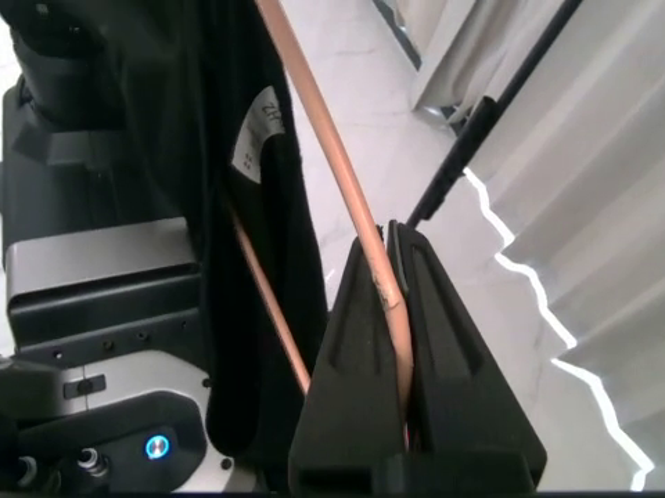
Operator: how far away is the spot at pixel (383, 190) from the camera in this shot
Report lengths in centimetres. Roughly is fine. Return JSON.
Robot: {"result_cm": 160}
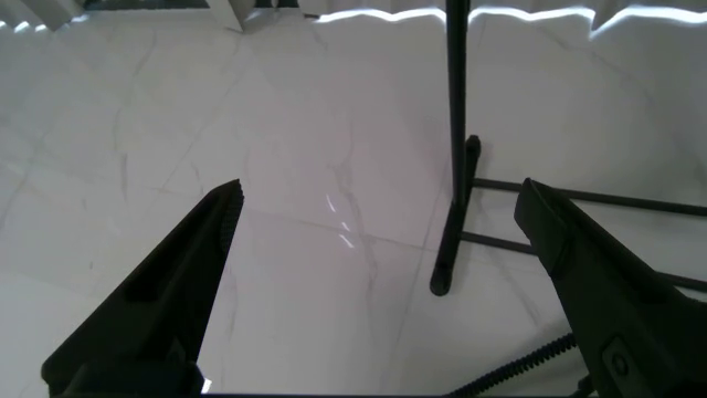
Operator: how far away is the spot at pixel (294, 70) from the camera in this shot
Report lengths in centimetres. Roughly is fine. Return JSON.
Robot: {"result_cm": 120}
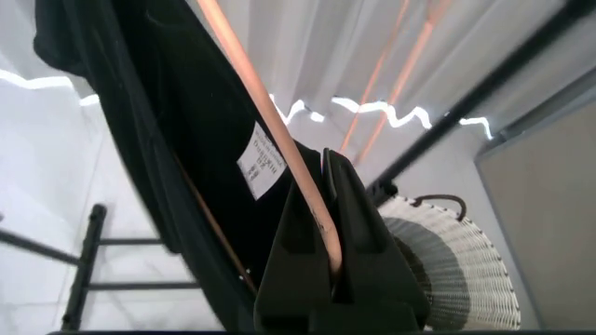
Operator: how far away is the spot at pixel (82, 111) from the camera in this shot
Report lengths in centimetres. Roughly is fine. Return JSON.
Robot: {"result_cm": 118}
